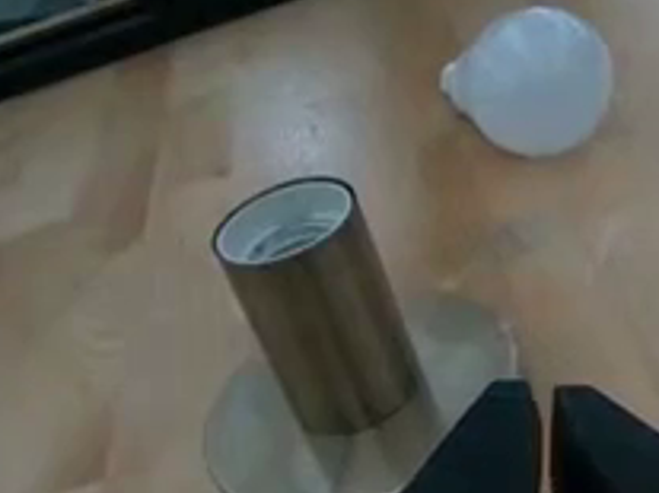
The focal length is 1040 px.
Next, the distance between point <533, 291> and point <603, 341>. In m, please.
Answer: It comes to 0.041m.
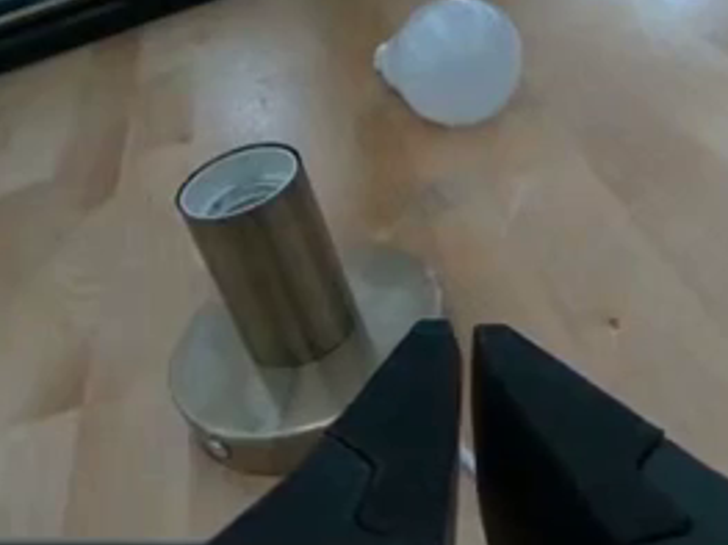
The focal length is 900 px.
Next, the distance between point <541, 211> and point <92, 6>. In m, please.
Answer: It comes to 0.505m.
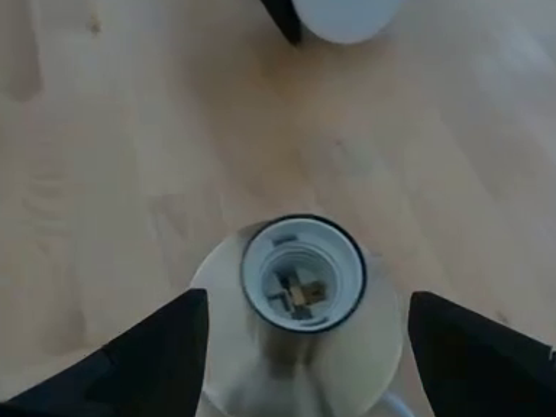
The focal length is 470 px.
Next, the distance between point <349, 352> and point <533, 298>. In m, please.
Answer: It comes to 0.101m.
